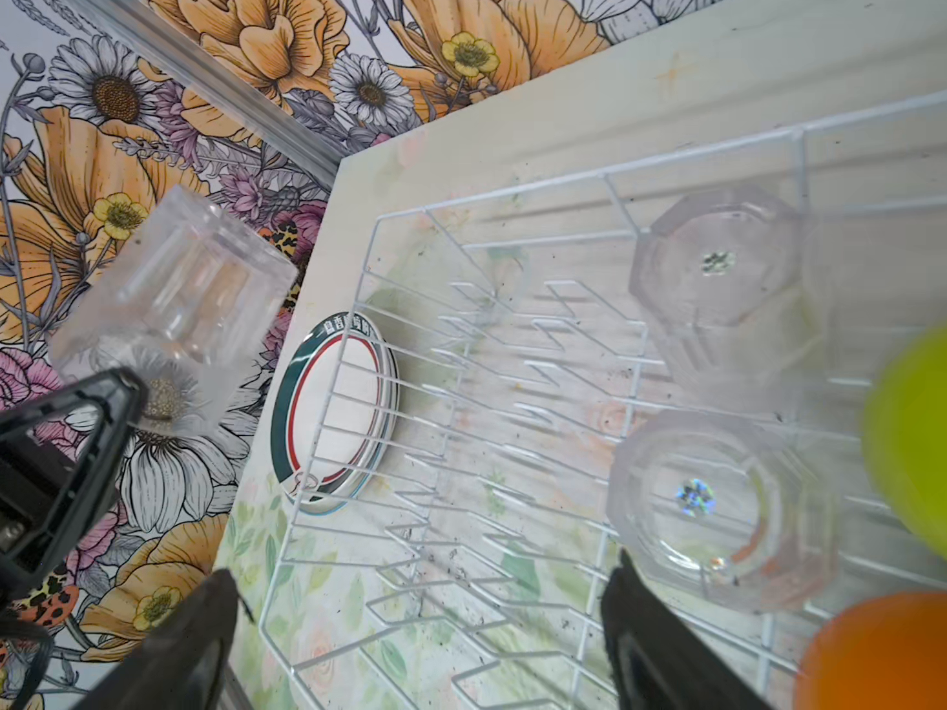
> I need to line up with the orange bowl @ (880, 643). How far sideways?
(A) 0.176 m left (B) 0.176 m right
B
> I need to line up with the lime-green bowl @ (927, 398). How far sideways?
(A) 0.192 m right (B) 0.192 m left
A
> How deep is the lime-green bowl @ (927, 398) relative to the fingertips, in the gripper's pointing direction?
(A) 0.073 m (B) 0.125 m
A
> image from the wrist: is it up or down to get on the orange bowl @ (880, 643)
(A) up (B) down
B
